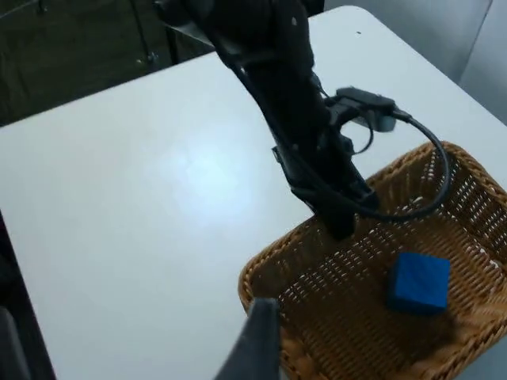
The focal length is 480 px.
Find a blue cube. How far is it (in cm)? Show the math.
Location: (417, 276)
Endpoints: (415, 313), (421, 255)
Size in pixels = sqrt((421 - 415)^2 + (313 - 255)^2) = 58 px
True size ≈ 6.1 cm
Depth = focal length * true size / size in pixels = 480 * 6.1 / 58 = 50.5 cm
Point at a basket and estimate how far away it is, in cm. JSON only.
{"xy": [341, 332], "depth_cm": 52.6}
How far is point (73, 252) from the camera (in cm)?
59.2
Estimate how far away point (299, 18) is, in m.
0.343
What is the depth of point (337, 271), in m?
0.569
